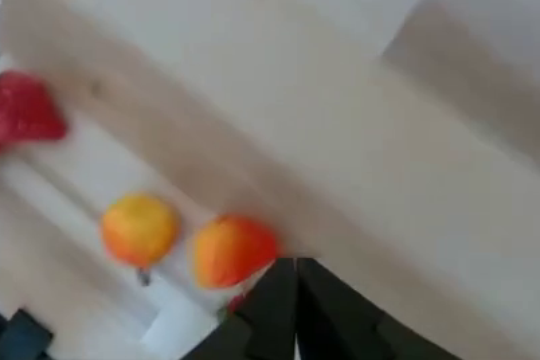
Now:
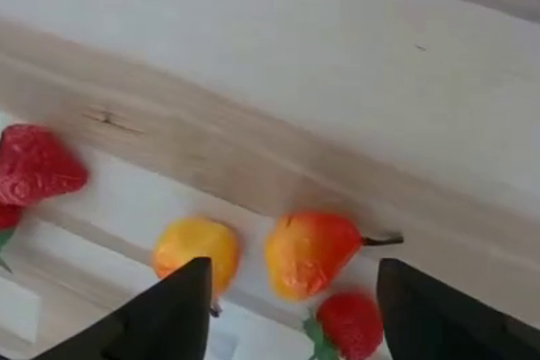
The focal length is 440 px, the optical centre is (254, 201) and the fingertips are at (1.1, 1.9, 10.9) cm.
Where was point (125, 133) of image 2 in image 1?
[109, 106]
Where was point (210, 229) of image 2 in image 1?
[157, 207]
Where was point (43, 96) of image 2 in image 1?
[45, 53]
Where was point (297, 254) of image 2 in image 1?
[219, 251]
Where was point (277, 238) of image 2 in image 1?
[208, 232]
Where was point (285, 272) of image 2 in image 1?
[206, 262]
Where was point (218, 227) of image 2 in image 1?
[164, 208]
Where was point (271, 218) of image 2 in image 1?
[210, 212]
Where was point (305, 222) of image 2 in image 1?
[233, 226]
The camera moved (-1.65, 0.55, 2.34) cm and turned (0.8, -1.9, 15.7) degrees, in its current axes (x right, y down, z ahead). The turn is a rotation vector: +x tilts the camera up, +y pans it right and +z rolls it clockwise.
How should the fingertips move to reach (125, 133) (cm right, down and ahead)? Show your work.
In image 1: (109, 106)
Lens distortion: small
With the camera's turn undone = (109, 106) rotated by (-0.8, 1.9, -15.7) degrees = (106, 154)
Shift in y = 154 - 133 = 21 px
Pixels from centre = 154 - 201 = -47 px
Depth = (focal length * move down - pixels from centre * move ahead) / shift = (440 * 0.55 - (-47) * 2.34) / 21 = (242 - (-109.98)) / 21 = 351.98 / 21 = 16.8 cm
Right of the camera = (x - centre x) * depth / focal length = (125 - 254) * 16.8 / 440 = -4.9 cm
Down from the camera = (y - centre y) * depth / focal length = (133 - 201) * 16.8 / 440 = -2.6 cm
Offset = (right, down, depth) - fingertips = (-4.9, -2.6, 16.8) - (1.1, 1.9, 10.9) = (-6.0, -4.5, 5.9) cm
Between the fingers? no
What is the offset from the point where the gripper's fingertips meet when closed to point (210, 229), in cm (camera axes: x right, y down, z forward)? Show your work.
In image 1: (157, 207)
Lens distortion: small
With the camera's turn undone = (157, 207) rotated by (-0.8, 1.9, -15.7) degrees = (178, 237)
Shift in x = 178 - 210 = -32 px
Pixels from centre = 178 - 254 = -76 px
Depth = (focal length * move right - pixels from centre * move ahead) / shift = (440 * (-1.65) - (-76) * 2.34) / (-32) = (-726 - (-177.84)) / (-32) = -548.16 / (-32) = 17.1 cm
Right of the camera = (x - centre x) * depth / focal length = (210 - 254) * 17.1 / 440 = -1.7 cm
Down from the camera = (y - centre y) * depth / focal length = (229 - 201) * 17.1 / 440 = 1.1 cm
Offset = (right, down, depth) - fingertips = (-1.7, 1.1, 17.1) - (1.1, 1.9, 10.9) = (-2.8, -0.8, 6.2) cm
Between the fingers? no
